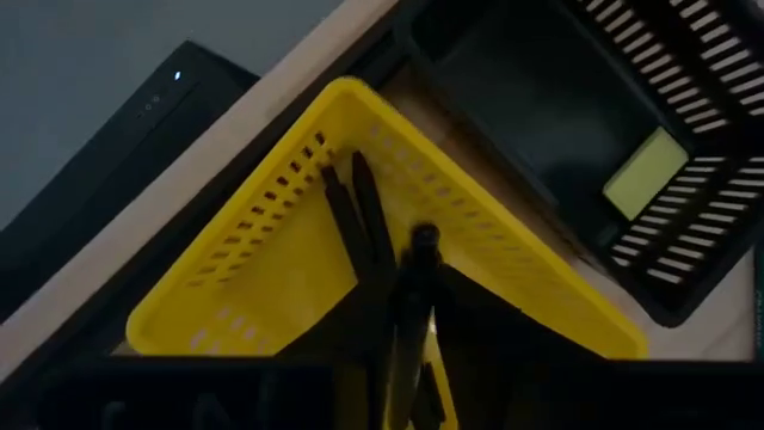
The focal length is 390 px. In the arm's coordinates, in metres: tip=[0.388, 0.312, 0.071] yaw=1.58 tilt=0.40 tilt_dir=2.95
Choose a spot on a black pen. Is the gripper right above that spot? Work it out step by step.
Black pen: pixel (416, 287)
Going straight down, the gripper lands at: (420, 286)
Offset right in the image ≈ -0.003 m
Offset up in the image ≈ 0.001 m
Image right, in the arm's axes = (cos(yaw), sin(yaw)) = (cos(1.58), sin(1.58)) = (-0.009, 1.000)
Image up, in the arm's axes = (-sin(yaw), cos(yaw)) = (-1.000, -0.009)
Move = offset right * image right + offset up * image up = -0.003 * (-0.009, 1.000) + 0.001 * (-1.000, -0.009) = (-0.001, -0.003) m
Goal = tip + move = (0.388, 0.312) + (-0.001, -0.003) = (0.387, 0.309) m
Length of the move = sqrt((-0.001)^2 + (-0.003)^2) = 0.003 m
Lined up (within 0.02 m)? 0.003 < 0.02, so yes
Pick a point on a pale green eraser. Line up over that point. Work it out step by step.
Pale green eraser: pixel (646, 173)
Going straight down, the gripper lands at: (420, 286)
Offset right in the image ≈ 0.125 m
Offset up in the image ≈ 0.044 m
Image right, in the arm's axes = (cos(yaw), sin(yaw)) = (cos(1.58), sin(1.58)) = (-0.009, 1.000)
Image up, in the arm's axes = (-sin(yaw), cos(yaw)) = (-1.000, -0.009)
Move = offset right * image right + offset up * image up = 0.125 * (-0.009, 1.000) + 0.044 * (-1.000, -0.009) = (-0.045, 0.125) m
Goal = tip + move = (0.388, 0.312) + (-0.045, 0.125) = (0.343, 0.437) m
Length of the move = sqrt((-0.045)^2 + 0.125^2) = 0.133 m
Already lined up (within 0.02 m)? 0.133 >= 0.02, so no
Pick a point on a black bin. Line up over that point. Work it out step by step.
Black bin: pixel (561, 83)
Going straight down, the gripper lands at: (420, 286)
Offset right in the image ≈ 0.084 m
Offset up in the image ≈ 0.089 m
Image right, in the arm's axes = (cos(yaw), sin(yaw)) = (cos(1.58), sin(1.58)) = (-0.009, 1.000)
Image up, in the arm's axes = (-sin(yaw), cos(yaw)) = (-1.000, -0.009)
Move = offset right * image right + offset up * image up = 0.084 * (-0.009, 1.000) + 0.089 * (-1.000, -0.009) = (-0.090, 0.083) m
Goal = tip + move = (0.388, 0.312) + (-0.090, 0.083) = (0.298, 0.395) m
Length of the move = sqrt((-0.090)^2 + 0.083^2) = 0.122 m
Already lined up (within 0.02 m)? 0.122 >= 0.02, so no
